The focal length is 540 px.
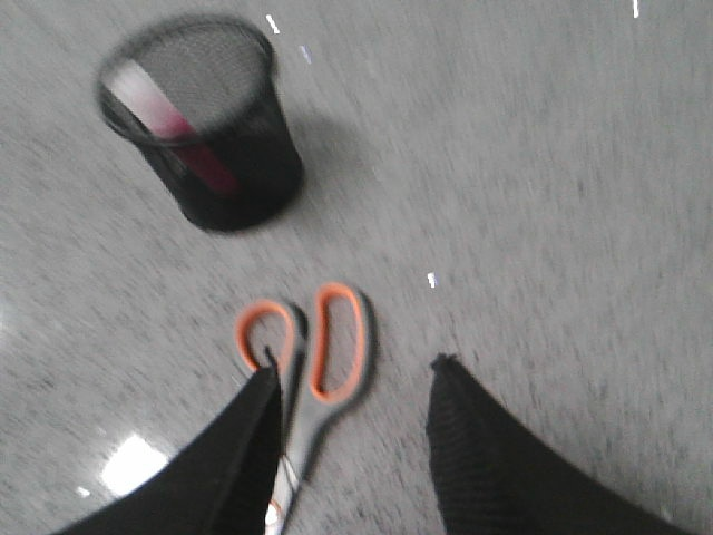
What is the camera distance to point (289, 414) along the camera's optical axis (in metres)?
0.272

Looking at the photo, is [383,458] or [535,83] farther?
[535,83]

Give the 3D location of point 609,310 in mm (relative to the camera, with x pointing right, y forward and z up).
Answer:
(131, 289, -29)

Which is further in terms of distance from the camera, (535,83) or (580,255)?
(535,83)

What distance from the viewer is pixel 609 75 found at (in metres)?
0.365

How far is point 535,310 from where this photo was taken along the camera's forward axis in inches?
11.55

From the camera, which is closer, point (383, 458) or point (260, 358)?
point (383, 458)

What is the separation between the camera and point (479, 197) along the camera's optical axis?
33.0 cm

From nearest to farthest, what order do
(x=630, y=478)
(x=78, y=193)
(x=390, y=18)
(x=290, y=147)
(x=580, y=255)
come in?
(x=630, y=478) → (x=580, y=255) → (x=290, y=147) → (x=78, y=193) → (x=390, y=18)

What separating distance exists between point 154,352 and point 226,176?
0.347ft

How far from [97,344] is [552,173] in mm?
284

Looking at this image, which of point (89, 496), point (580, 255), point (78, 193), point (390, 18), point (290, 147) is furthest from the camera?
point (390, 18)

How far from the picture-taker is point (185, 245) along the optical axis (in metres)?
0.337

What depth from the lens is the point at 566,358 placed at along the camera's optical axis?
11.00 inches

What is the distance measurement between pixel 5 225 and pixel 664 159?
416 mm

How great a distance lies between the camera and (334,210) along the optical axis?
13.31 inches

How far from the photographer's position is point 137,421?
0.287 metres

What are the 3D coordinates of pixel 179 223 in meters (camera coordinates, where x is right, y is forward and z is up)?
(-0.114, 0.346, 0.021)

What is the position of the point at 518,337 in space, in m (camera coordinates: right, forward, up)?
(0.083, 0.287, -0.043)

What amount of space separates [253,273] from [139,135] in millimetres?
100

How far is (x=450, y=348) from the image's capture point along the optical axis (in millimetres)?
288

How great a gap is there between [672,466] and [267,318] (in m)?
0.211

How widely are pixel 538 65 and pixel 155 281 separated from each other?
0.948ft
